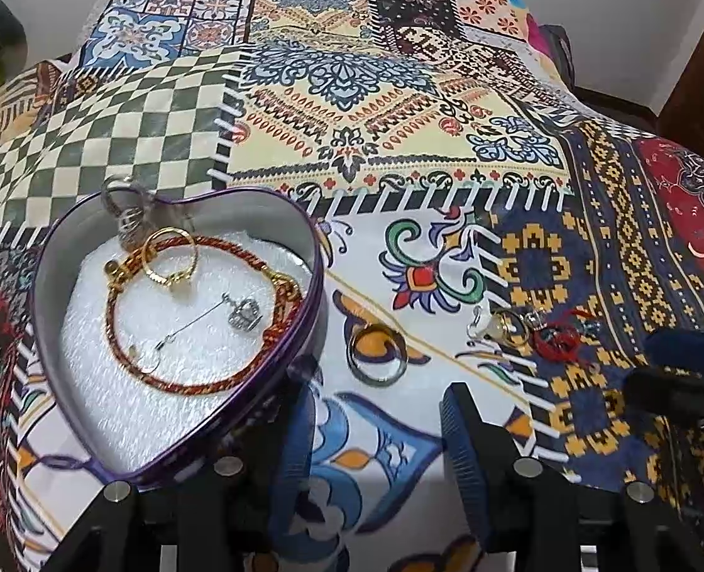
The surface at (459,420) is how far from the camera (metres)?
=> 0.098 metres
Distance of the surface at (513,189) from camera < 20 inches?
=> Yes
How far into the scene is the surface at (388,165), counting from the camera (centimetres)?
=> 16.3 centimetres
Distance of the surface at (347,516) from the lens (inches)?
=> 3.8 inches
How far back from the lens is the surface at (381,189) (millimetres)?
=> 163 millimetres
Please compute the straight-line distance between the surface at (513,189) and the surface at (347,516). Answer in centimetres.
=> 15.0 centimetres
